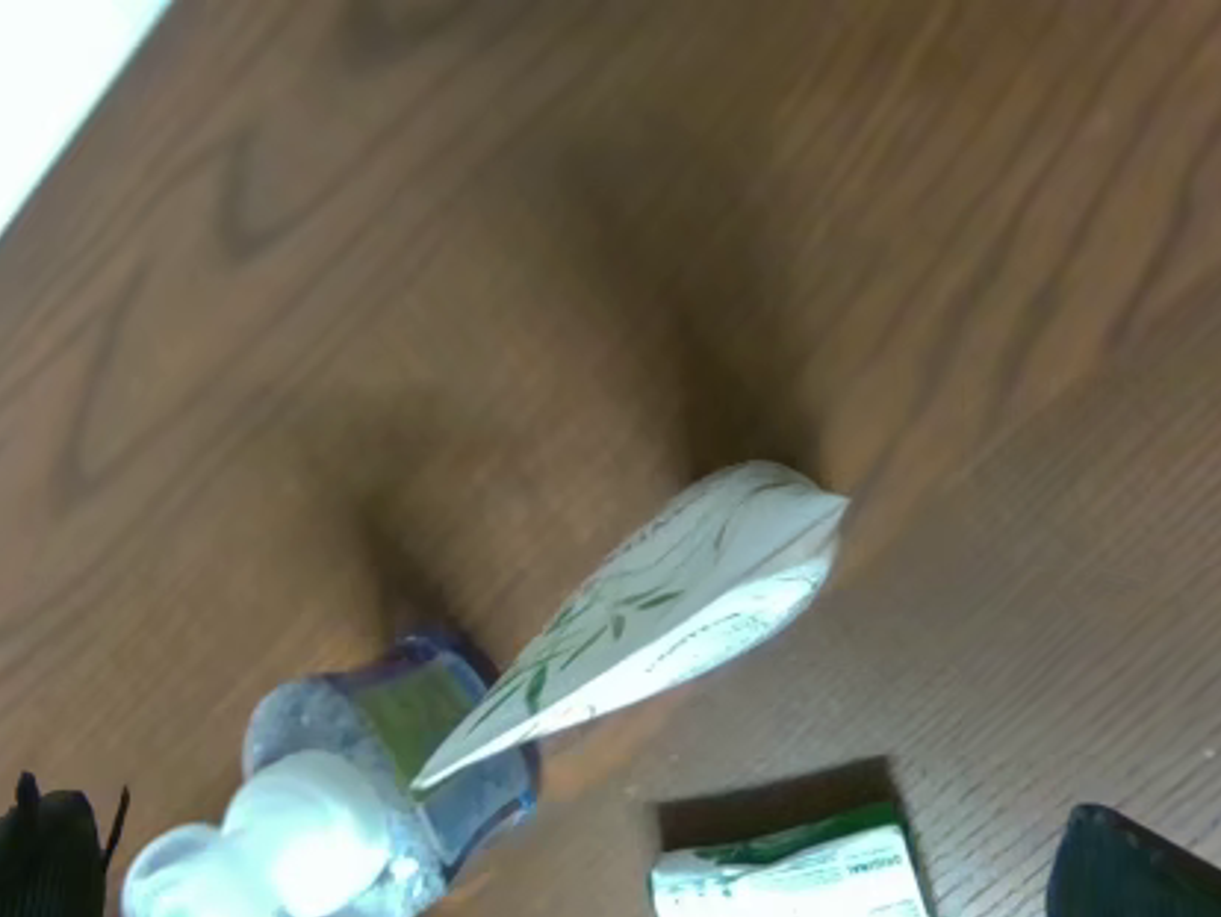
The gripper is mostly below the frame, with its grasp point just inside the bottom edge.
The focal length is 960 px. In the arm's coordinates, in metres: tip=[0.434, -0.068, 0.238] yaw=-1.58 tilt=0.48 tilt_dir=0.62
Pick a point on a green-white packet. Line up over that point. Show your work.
Green-white packet: pixel (791, 909)
Spot straight below the gripper: (789, 597)
Gap right in the picture ~ 0.004 m
Gap up in the picture ~ -0.096 m
Picture right, in the arm's axes = (cos(yaw), sin(yaw)) = (cos(-1.58), sin(-1.58)) = (-0.009, -1.000)
Picture up, in the arm's axes = (-sin(yaw), cos(yaw)) = (1.000, -0.009)
Move = gap right * picture right + gap up * picture up = 0.004 * (-0.009, -1.000) + (-0.096) * (1.000, -0.009) = (-0.096, -0.003) m
Goal = tip + move = (0.434, -0.068) + (-0.096, -0.003) = (0.338, -0.071) m
Distance to move = sqrt((-0.096)**2 + (-0.003)**2) = 0.096 m
Lined up to begin with (within 0.02 m)? 0.096 >= 0.02, so no
